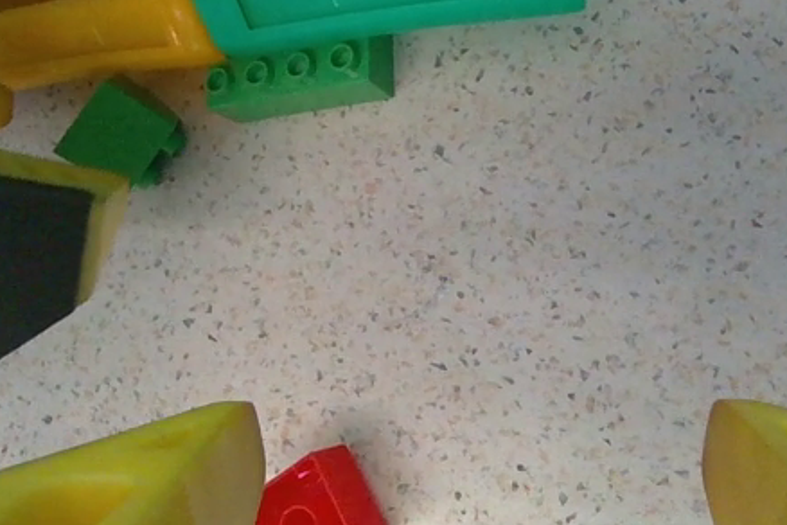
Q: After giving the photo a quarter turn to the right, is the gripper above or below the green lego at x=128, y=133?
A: below
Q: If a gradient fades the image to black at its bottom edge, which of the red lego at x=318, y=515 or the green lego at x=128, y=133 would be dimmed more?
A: the red lego
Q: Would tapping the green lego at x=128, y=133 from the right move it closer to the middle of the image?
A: no
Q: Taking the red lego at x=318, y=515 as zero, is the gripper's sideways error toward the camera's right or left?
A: right
